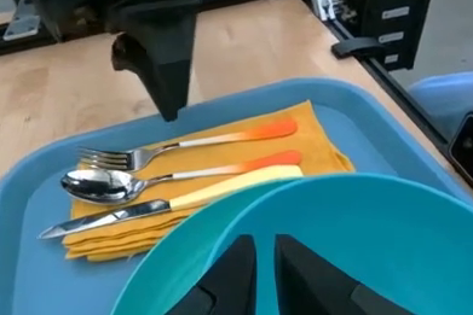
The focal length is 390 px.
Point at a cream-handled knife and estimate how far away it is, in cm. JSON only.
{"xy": [154, 206], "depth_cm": 31.2}
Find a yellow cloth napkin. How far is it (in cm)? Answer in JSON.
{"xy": [119, 240], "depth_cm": 29.4}
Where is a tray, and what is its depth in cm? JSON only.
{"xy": [41, 295], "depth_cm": 28.1}
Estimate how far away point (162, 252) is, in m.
0.255
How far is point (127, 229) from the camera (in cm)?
30.0
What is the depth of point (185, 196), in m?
0.315
